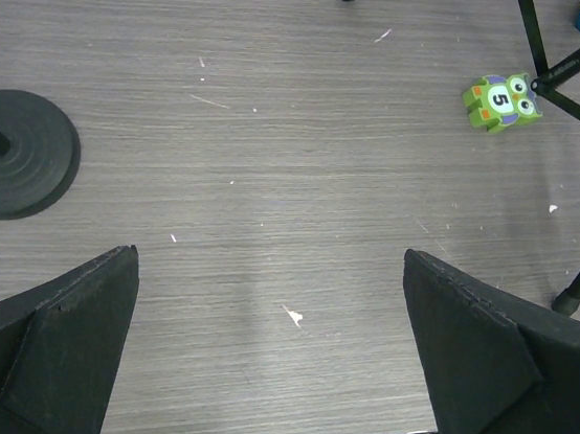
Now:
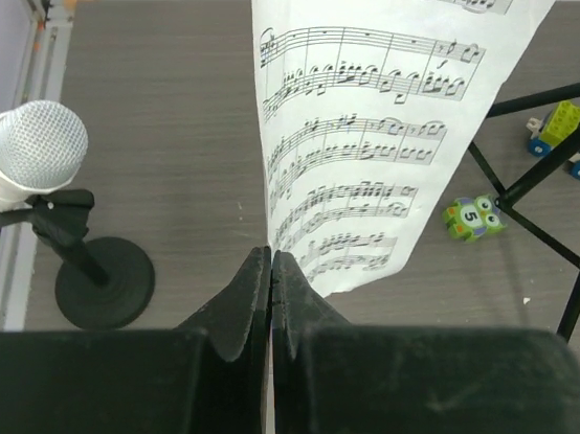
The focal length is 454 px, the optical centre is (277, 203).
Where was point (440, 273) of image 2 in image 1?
[454, 169]
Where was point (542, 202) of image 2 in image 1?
out of view
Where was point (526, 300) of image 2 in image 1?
[552, 208]
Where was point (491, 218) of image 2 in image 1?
[525, 103]
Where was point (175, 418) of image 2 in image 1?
on the gripper
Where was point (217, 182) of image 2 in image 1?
[171, 27]
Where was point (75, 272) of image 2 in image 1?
out of view
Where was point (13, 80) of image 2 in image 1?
out of view
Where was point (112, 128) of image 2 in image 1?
out of view
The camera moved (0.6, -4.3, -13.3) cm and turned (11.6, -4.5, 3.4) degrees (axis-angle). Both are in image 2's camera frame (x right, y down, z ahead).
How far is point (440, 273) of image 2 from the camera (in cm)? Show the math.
Match in image 1: (454, 169)
Lens distortion: small
Corrected for the turn = (454, 169) rotated by (-11.6, 4.5, -3.4) degrees = (497, 250)
Shift in x = 497 − 440 = 57 px
Pixels from centre = 497 − 277 = 220 px
Depth = (focal length × move right − pixels from centre × move ahead) / shift = (454 × 0.6 − 220 × (-13.3)) / 57 = (272.4 − (-2926)) / 57 = 3198.4 / 57 = 56.1 cm
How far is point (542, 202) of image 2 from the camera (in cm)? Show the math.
Match in image 1: out of view, so can't triangulate
Depth by eye ≈ 60.5 cm
